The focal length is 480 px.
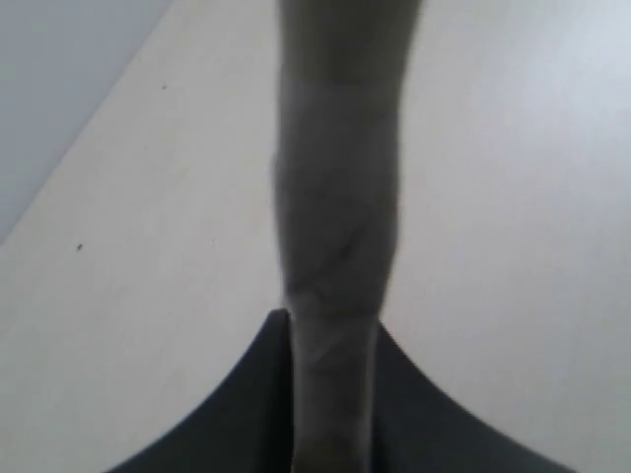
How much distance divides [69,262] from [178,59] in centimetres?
15.3

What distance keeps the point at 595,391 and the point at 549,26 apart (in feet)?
0.545

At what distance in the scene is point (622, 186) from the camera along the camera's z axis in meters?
0.173

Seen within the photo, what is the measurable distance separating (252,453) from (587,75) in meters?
0.208

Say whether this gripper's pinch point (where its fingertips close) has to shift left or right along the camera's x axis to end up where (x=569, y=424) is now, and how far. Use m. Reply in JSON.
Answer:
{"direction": "right", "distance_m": 0.071}

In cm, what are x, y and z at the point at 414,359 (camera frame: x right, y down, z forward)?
(3.4, 4.9, 16.5)

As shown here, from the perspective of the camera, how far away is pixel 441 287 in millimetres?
176

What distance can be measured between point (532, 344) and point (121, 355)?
0.162m

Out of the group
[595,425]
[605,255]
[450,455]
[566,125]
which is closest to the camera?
[450,455]

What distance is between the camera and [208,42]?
12.85 inches

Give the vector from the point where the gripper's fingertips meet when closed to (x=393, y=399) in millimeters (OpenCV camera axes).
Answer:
(11, -3, -44)

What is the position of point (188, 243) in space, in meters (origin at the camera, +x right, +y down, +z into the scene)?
(-0.059, 0.014, 0.230)

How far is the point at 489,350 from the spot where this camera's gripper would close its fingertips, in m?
0.069

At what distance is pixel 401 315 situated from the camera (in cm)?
17.5

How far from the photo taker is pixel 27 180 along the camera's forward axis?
28.8 cm

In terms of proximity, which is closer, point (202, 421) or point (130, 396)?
point (202, 421)

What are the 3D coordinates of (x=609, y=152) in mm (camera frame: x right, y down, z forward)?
(110, -23, 183)

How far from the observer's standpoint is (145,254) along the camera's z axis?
23.7 centimetres

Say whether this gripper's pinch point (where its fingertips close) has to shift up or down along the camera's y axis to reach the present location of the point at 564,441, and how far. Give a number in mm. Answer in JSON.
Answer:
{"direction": "down", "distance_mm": 32}

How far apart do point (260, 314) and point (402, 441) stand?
135 mm

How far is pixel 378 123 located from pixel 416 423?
17.3 cm

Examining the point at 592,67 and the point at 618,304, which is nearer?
the point at 618,304

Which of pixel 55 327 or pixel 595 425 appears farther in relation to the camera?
pixel 55 327

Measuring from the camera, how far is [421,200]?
19.9 centimetres

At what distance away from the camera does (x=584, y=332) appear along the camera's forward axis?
15.2cm

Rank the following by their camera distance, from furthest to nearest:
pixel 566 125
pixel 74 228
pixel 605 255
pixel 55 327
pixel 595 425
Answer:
1. pixel 74 228
2. pixel 55 327
3. pixel 566 125
4. pixel 605 255
5. pixel 595 425

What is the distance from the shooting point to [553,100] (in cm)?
20.4
